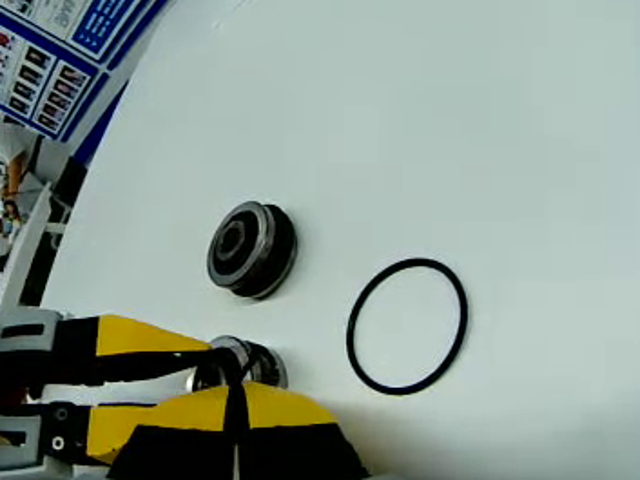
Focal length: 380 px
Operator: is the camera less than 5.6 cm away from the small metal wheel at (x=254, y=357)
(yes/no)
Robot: no
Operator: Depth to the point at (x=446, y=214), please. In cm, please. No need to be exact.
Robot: 13
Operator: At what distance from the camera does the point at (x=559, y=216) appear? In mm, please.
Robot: 98
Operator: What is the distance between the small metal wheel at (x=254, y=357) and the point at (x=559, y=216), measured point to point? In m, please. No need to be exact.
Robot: 0.11
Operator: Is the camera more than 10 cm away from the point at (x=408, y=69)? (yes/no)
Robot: yes
